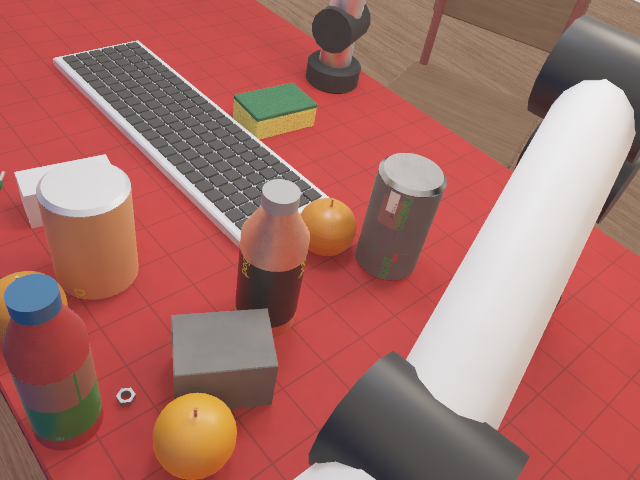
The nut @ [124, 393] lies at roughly 18 in from the camera.
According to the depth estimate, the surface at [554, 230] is 13 in from the camera.
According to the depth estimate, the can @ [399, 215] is 21 in from the camera.
